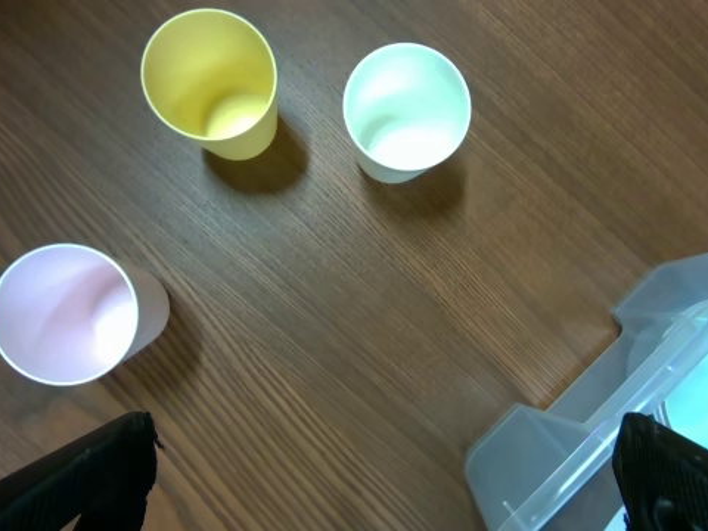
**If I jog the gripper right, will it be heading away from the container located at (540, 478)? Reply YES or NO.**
NO.

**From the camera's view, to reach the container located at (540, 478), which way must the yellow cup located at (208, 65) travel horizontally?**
Right.

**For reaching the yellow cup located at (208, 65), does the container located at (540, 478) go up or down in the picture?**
Up.

